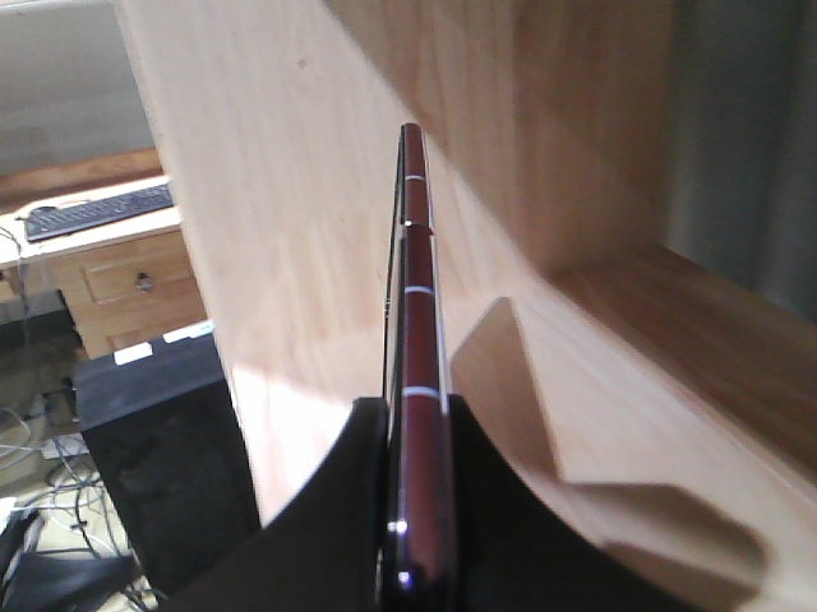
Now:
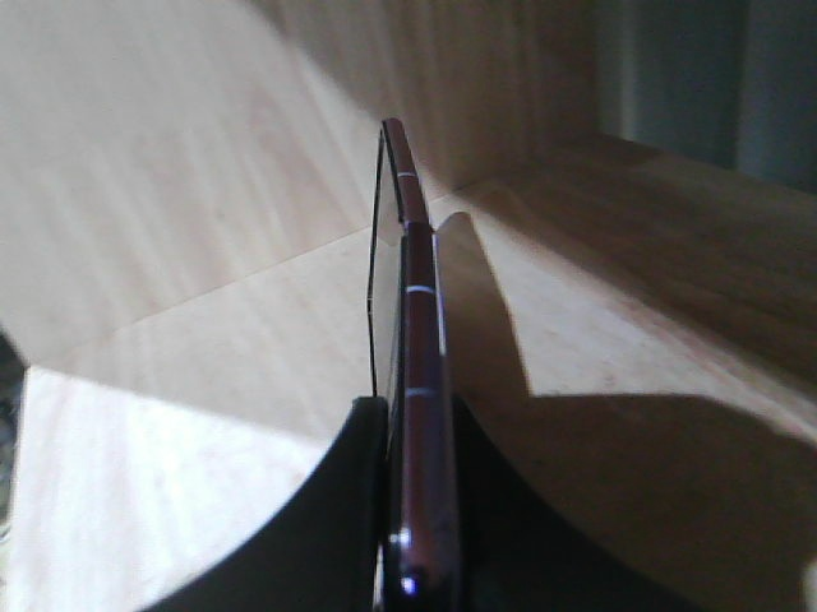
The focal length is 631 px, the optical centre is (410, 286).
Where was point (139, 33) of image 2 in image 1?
[361, 152]
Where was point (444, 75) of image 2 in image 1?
[552, 194]
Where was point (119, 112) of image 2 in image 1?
[336, 201]
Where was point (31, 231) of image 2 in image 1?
[262, 273]
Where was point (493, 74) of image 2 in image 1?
[586, 196]
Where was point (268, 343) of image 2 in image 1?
hidden
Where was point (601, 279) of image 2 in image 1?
[655, 363]
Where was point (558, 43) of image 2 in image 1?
[637, 178]
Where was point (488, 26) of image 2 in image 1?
[589, 162]
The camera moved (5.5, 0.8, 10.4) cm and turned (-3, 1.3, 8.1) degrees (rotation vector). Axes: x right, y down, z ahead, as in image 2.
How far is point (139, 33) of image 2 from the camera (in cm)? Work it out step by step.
Match in image 1: (361, 152)
Lens distortion: small
With the camera's turn undone = (361, 152) rotated by (3, -1.3, -8.1) degrees = (325, 126)
Parallax in x = 325 - 139 = 186 px
Pixels from centre = 325 - 410 = -85 px
Depth = (focal length * move right - pixels from centre * move ahead) / parallax = (631 * 5.5 - (-85) * 10.4) / 186 = (3470.5 - (-884)) / 186 = 4354.5 / 186 = 23.4 cm
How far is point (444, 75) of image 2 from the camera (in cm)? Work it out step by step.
Match in image 1: (552, 194)
Lens distortion: small
With the camera's turn undone = (552, 194) rotated by (3, -1.3, -8.1) degrees = (522, 142)
Parallax in x = 522 - 444 = 78 px
Pixels from centre = 522 - 410 = 112 px
Depth = (focal length * move right - pixels from centre * move ahead) / parallax = (631 * 5.5 - 112 * 10.4) / 78 = (3470.5 - 1164.8) / 78 = 2305.7 / 78 = 29.6 cm
